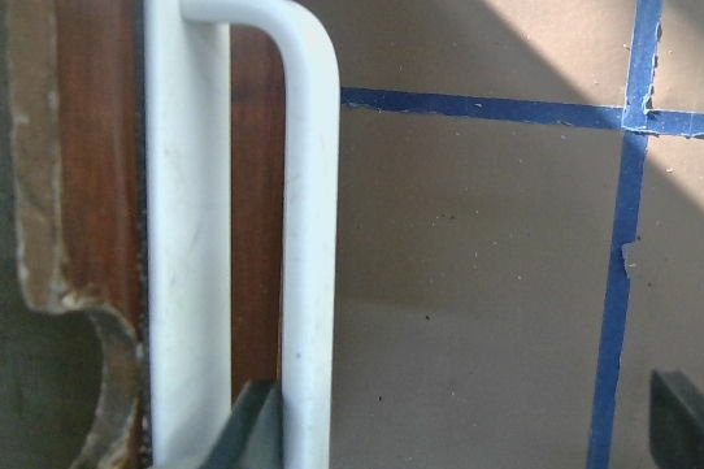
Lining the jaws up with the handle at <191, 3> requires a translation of 6 cm to the left and 10 cm up.
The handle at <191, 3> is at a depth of 13 cm.
